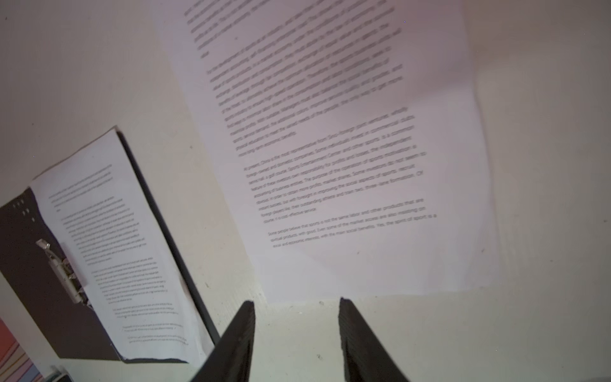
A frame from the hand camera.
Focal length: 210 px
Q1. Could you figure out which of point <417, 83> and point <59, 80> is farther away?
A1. I think point <59, 80>.

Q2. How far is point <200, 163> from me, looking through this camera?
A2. 21.4 cm, roughly.

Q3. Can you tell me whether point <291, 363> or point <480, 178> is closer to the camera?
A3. Going with point <480, 178>.

